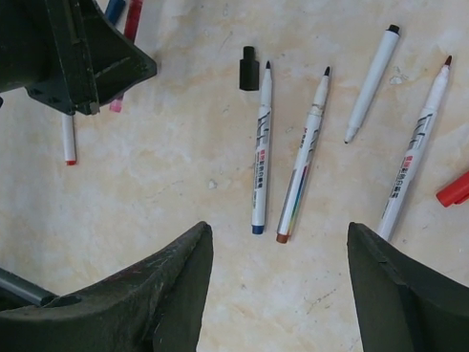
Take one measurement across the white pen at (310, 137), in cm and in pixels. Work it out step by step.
Real size ≈ 13.4 cm
Opposite edges: (282, 242), (329, 67)
Size in pixels = √((329 - 282)² + (242 - 67)²) = 181 px
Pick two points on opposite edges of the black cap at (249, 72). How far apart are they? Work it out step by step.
Real size ≈ 3.4 cm
Opposite edges: (249, 46), (249, 90)
Size in pixels = 90 - 46 = 44 px
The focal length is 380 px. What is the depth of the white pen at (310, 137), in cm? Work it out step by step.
Depth = focal length · real size / size in pixels = 380 · 13.4 / 181 = 28.1 cm
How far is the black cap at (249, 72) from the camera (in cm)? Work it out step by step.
Depth = focal length · real size / size in pixels = 380 · 3.4 / 44 = 29.4 cm
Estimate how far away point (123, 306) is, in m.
0.071
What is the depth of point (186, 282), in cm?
11.0
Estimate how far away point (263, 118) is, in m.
0.290
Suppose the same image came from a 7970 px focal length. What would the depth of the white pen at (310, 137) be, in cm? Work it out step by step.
Depth = focal length · real size / size in pixels = 7970 · 13.4 / 181 = 590.0 cm
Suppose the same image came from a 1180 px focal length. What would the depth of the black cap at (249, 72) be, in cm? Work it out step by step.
Depth = focal length · real size / size in pixels = 1180 · 3.4 / 44 = 91.2 cm
